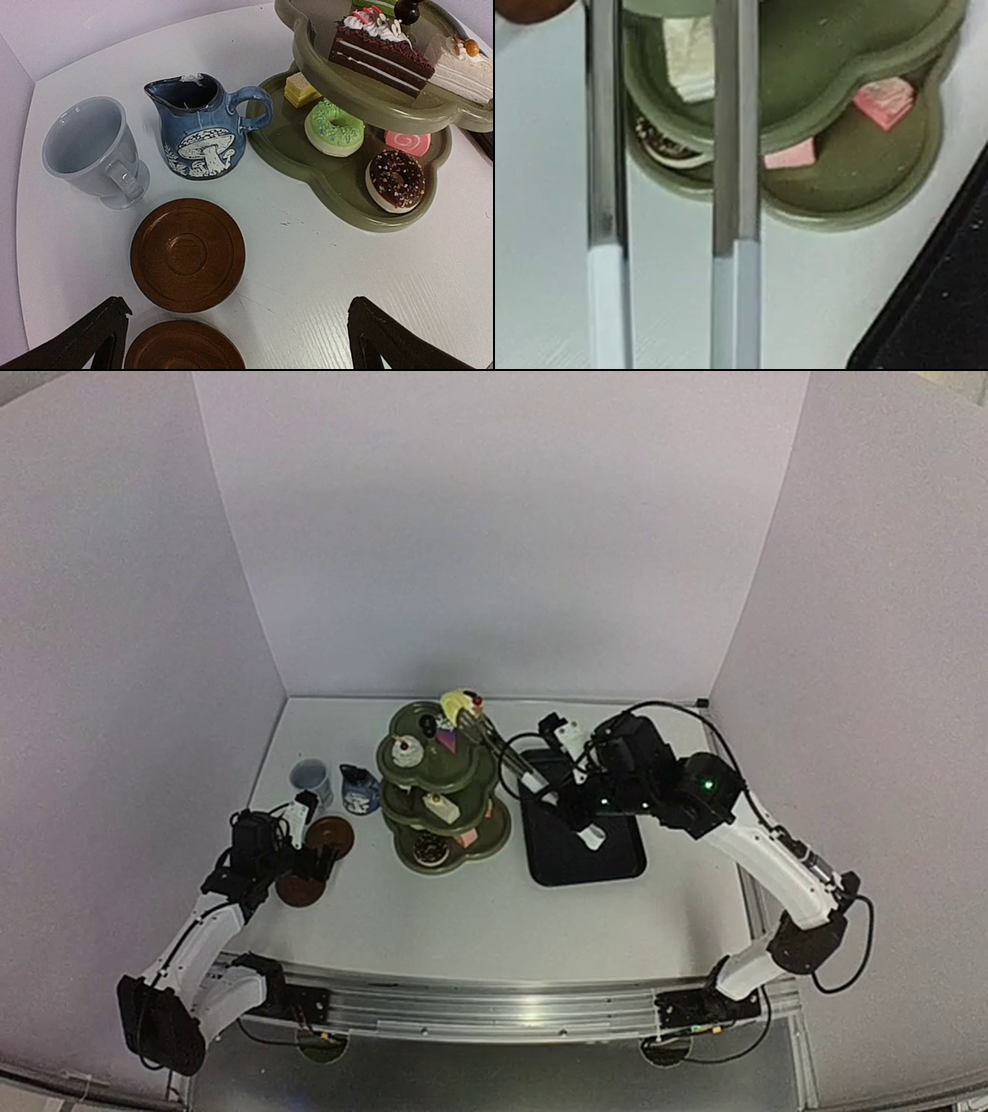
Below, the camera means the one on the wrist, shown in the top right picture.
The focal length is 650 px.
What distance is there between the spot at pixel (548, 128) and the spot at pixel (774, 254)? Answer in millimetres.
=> Around 215 millimetres, point to point.
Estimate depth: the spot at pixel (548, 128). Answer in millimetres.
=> 515 millimetres or so.
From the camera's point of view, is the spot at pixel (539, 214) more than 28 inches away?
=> No
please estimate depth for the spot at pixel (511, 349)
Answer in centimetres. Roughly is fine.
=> It's 47 centimetres away.
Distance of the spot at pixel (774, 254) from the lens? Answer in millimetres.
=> Close to 457 millimetres.
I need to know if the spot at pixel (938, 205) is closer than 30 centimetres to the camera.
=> No
